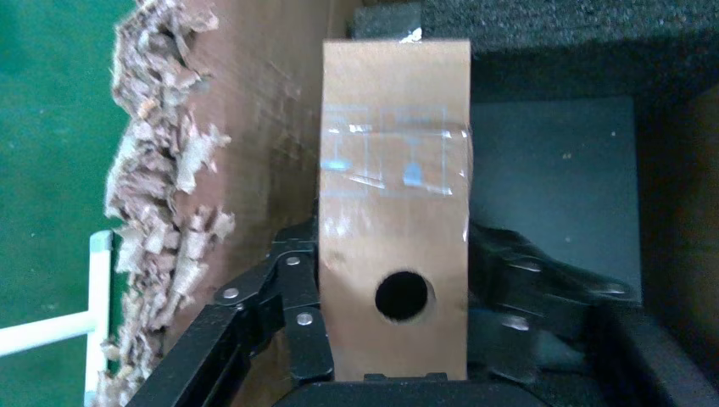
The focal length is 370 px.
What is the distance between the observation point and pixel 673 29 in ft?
0.687

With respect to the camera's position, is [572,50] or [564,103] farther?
[564,103]

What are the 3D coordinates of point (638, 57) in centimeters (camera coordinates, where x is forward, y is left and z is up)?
(23.6, -18.0, 9.8)

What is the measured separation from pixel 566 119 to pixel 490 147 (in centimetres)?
6.7

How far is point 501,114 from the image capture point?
32.9 centimetres

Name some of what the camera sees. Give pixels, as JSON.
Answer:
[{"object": "box", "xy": [394, 170]}]

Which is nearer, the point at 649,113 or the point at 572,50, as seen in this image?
the point at 572,50

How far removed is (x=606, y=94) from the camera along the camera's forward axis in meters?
0.302

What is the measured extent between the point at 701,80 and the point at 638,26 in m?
0.106

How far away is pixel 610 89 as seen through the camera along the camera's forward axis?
0.953 ft

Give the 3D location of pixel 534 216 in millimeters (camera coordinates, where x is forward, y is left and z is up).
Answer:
(322, -152, -8)

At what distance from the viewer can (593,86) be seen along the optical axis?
287 millimetres

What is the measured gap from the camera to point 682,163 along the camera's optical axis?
0.308m

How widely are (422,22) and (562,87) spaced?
0.130 metres

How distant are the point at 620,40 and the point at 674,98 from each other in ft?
0.439

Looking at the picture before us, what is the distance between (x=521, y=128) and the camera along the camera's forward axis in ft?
1.066

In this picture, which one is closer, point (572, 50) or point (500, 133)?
point (572, 50)

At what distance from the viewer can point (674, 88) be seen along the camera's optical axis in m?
0.282
